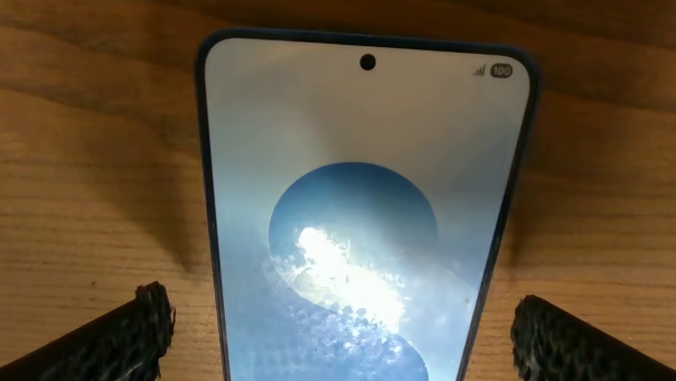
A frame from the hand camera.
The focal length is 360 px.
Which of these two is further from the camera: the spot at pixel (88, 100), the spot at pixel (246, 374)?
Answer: The spot at pixel (246, 374)
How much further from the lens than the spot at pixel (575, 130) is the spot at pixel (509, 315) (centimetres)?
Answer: 2.3 centimeters
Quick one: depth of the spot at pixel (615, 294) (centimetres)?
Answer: 10.9 centimeters
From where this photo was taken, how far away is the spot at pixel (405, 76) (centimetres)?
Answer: 8.0 centimeters
